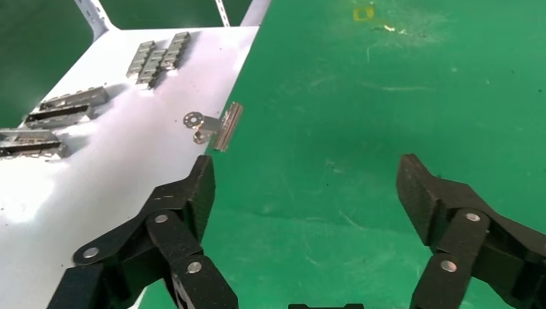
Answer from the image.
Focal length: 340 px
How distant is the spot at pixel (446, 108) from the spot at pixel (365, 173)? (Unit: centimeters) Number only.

13.1

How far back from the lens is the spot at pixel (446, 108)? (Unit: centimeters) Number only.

37.9

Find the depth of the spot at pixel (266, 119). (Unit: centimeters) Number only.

41.3

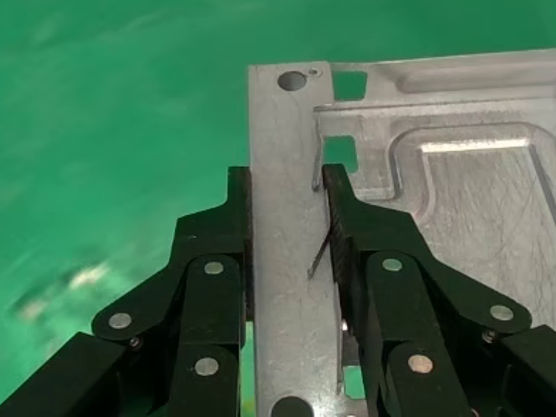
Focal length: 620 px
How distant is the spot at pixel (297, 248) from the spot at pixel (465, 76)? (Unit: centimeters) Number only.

8.1

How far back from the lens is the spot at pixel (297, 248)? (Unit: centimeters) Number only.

15.1

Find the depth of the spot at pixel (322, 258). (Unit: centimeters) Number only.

15.0

